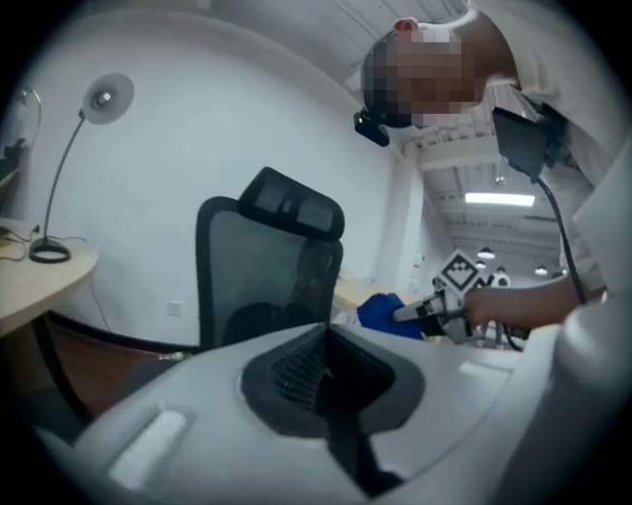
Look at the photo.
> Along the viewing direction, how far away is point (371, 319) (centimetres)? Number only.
30.3
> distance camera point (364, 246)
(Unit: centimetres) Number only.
142.2
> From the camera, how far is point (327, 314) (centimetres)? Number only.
55.3
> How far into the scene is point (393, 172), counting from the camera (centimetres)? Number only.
161.9
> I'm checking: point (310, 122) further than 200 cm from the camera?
nope
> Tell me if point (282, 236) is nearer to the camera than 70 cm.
yep
